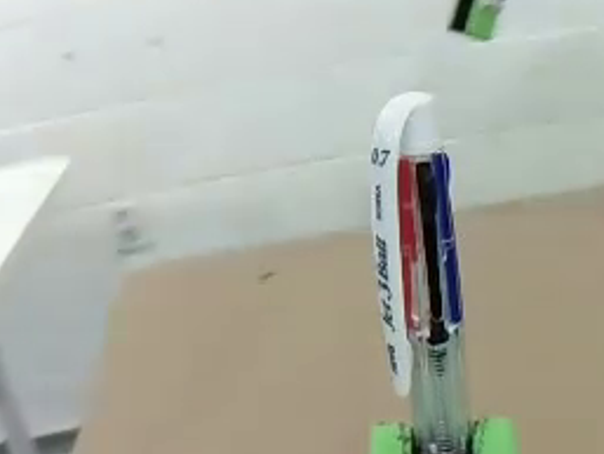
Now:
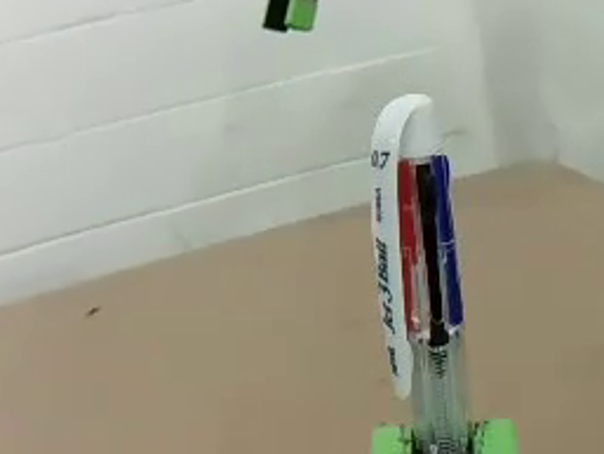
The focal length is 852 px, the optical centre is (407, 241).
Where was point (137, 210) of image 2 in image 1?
[323, 158]
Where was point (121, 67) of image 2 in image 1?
[318, 22]
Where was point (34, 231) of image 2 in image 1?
[222, 168]
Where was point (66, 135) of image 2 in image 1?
[261, 81]
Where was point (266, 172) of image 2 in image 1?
[450, 135]
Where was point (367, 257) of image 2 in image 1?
[520, 254]
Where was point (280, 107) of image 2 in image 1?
[469, 73]
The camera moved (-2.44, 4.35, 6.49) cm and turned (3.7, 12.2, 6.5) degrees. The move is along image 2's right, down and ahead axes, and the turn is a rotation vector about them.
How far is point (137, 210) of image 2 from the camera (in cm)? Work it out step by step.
Same point in image 1: (323, 158)
Lens distortion: too large to triangulate
Depth ~ 165.7 cm
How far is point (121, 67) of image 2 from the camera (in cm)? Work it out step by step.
Same point in image 1: (318, 22)
Lens distortion: too large to triangulate
Depth ~ 155.4 cm
